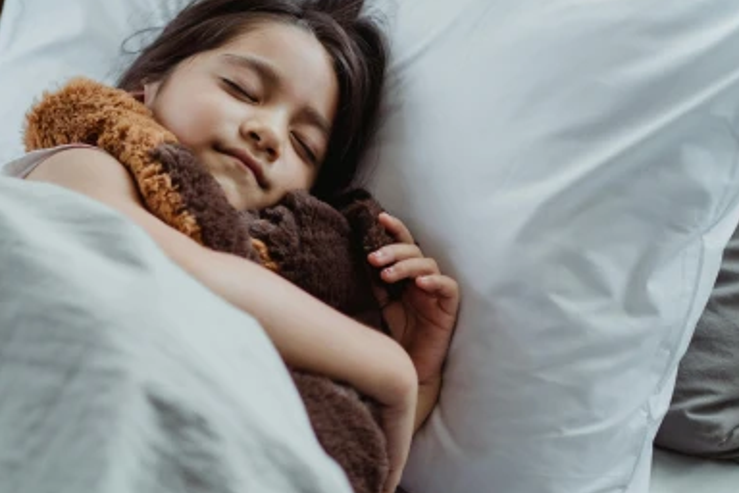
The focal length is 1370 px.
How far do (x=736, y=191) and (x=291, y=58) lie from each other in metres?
0.36

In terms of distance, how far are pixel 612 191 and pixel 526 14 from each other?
159 millimetres

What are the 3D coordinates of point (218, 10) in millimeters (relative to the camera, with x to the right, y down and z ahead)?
(-131, -203, 1192)

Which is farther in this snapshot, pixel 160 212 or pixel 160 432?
pixel 160 212

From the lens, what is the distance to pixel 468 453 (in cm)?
108

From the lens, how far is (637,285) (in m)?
1.06

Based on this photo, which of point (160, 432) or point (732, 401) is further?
point (732, 401)

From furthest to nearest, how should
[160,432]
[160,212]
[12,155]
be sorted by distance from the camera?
[12,155] > [160,212] > [160,432]

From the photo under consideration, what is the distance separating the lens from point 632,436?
1087 mm

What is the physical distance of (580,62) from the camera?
1.06 metres

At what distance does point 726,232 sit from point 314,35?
1.19 feet

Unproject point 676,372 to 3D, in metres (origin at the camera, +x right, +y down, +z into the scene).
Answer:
(0.25, 0.10, 1.13)

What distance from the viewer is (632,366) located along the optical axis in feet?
3.51

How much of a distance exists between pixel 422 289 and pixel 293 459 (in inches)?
12.6

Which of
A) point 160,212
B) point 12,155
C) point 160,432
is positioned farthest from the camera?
point 12,155

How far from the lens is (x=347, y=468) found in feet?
3.11

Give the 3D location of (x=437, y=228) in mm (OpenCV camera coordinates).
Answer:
(53, -14, 1087)

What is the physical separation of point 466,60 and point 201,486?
0.49 metres

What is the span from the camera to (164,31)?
4.00 feet

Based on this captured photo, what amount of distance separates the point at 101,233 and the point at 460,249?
1.10ft

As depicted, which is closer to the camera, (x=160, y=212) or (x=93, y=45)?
(x=160, y=212)

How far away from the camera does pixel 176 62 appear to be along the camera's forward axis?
1177 millimetres

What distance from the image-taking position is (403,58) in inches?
44.9
